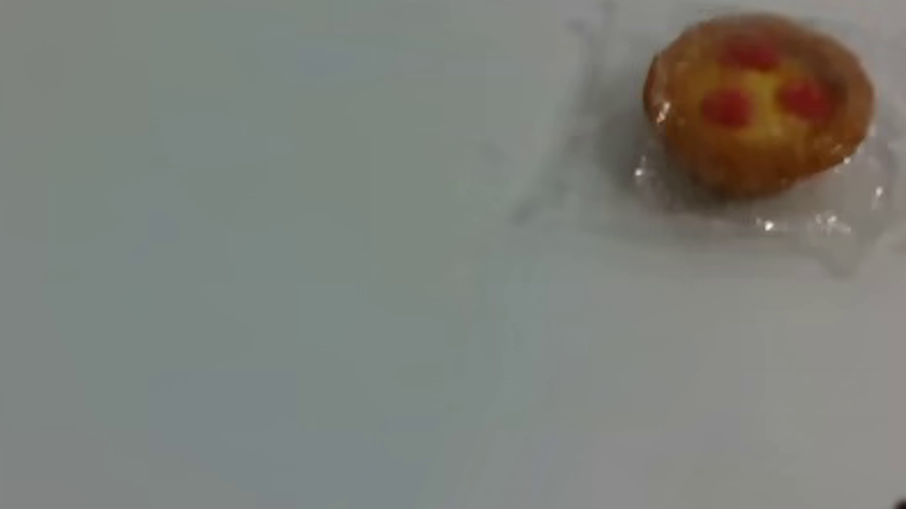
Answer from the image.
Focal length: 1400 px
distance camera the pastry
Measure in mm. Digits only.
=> 476
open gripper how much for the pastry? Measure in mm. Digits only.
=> 75
